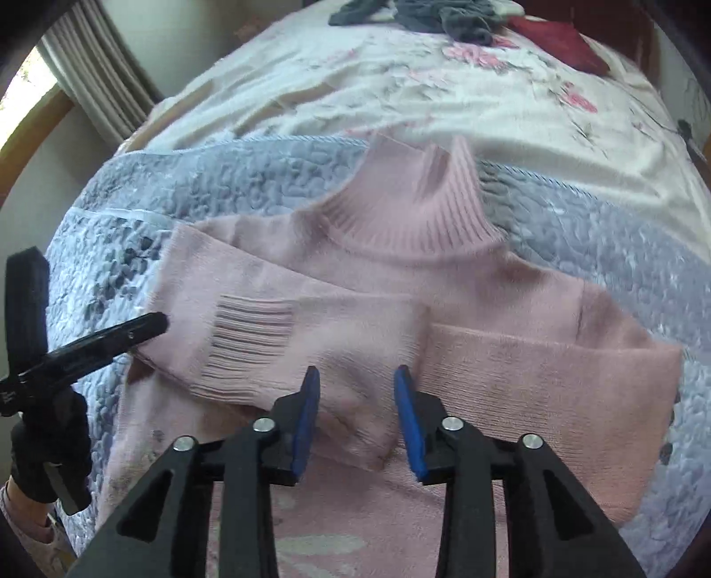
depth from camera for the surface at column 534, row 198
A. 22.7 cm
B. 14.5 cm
A
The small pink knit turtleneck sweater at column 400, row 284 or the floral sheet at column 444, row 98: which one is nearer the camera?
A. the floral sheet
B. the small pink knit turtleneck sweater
B
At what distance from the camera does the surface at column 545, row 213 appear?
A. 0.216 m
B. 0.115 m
A
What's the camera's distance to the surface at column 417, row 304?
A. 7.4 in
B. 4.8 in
A
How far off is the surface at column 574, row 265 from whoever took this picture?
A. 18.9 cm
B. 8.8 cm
A
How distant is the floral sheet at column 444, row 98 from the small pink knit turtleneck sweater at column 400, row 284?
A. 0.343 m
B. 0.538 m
A
